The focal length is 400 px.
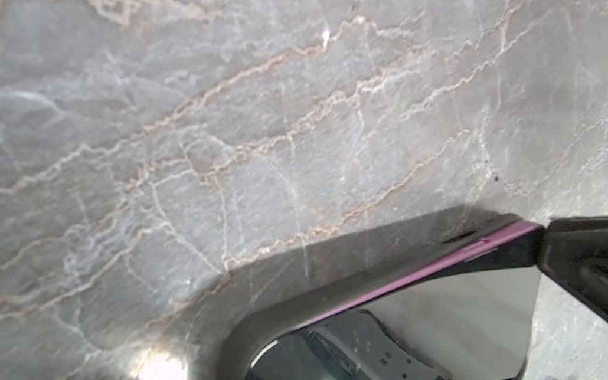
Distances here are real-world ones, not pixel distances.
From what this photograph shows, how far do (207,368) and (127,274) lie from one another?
0.032 meters

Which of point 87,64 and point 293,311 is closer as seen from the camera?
point 87,64

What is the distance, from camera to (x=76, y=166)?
0.233ft

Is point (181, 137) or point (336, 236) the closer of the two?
point (181, 137)

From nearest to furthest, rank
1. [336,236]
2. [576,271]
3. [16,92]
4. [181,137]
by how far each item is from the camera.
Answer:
[16,92], [181,137], [336,236], [576,271]

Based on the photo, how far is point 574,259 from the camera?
0.537ft

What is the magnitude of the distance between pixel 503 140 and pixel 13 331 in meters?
0.176

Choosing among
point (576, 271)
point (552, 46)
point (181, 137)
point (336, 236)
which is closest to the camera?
point (181, 137)

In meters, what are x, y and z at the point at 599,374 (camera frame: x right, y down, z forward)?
(0.189, 0.115, 0.290)

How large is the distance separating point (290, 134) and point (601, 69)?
19.7 centimetres

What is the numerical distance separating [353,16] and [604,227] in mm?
117

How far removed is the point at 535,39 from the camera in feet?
0.593

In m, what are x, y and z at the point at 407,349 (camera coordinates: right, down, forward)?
(0.032, 0.048, 0.132)

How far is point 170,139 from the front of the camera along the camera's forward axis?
0.273 ft

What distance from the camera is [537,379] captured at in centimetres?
22.6

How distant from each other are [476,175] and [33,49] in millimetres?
151

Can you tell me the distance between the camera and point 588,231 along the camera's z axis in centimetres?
16.0

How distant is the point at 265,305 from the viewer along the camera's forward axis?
105mm

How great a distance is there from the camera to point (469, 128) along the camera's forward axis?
158 mm

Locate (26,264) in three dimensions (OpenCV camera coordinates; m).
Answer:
(-0.052, 0.013, 0.066)

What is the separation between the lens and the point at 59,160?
6.9 cm

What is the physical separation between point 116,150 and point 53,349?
40 millimetres
